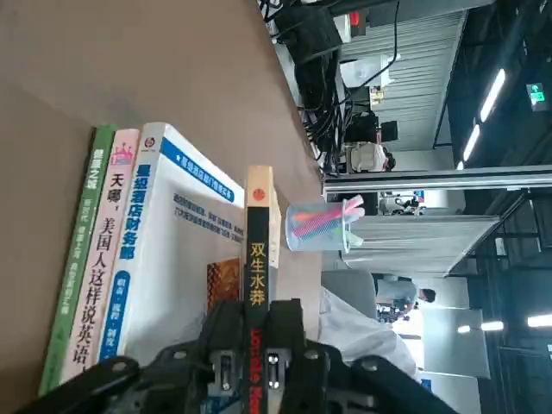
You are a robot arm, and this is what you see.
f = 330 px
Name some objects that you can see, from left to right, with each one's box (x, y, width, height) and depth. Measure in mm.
green book: [39, 125, 77, 271], 183 mm
pink book: [61, 129, 79, 254], 153 mm
white book: [98, 122, 146, 243], 195 mm
clear plastic container: [285, 200, 65, 53], 538 mm
gray office chair: [322, 269, 55, 50], 1378 mm

